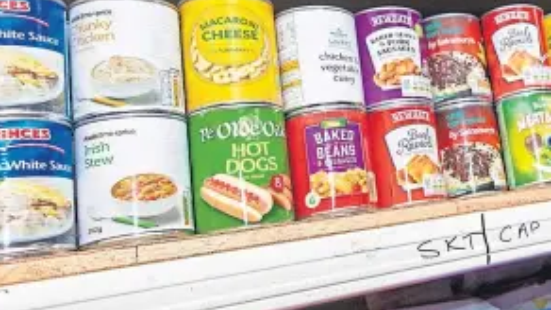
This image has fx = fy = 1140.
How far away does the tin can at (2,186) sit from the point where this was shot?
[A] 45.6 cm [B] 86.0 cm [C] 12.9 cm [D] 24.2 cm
[B] 86.0 cm
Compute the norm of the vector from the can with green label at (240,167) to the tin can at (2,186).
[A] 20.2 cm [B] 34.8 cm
[A] 20.2 cm
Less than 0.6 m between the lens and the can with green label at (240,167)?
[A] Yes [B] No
[B] No
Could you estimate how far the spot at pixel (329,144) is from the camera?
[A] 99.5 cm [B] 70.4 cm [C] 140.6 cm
[A] 99.5 cm
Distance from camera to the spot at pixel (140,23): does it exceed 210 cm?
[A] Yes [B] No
[B] No
